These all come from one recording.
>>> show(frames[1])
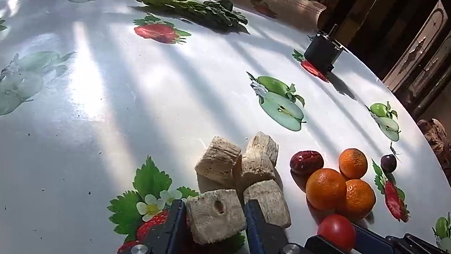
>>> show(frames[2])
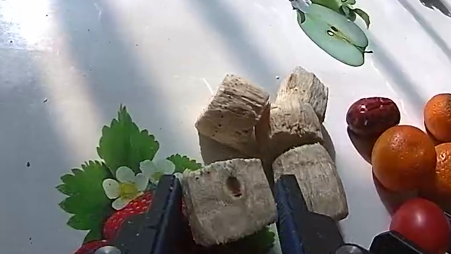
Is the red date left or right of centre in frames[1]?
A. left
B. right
B
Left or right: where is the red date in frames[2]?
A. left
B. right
B
